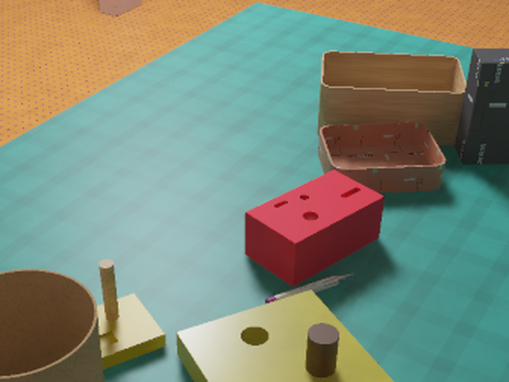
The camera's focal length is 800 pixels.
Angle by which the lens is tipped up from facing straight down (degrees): 58
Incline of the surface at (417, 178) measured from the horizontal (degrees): 90
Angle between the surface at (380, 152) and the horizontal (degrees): 2
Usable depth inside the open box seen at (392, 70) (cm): 7
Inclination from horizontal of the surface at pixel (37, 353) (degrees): 88
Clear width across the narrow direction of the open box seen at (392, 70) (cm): 11
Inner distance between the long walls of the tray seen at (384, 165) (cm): 10
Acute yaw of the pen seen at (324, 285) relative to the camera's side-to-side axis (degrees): 29
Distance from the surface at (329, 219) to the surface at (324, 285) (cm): 6
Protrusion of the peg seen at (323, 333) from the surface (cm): 4
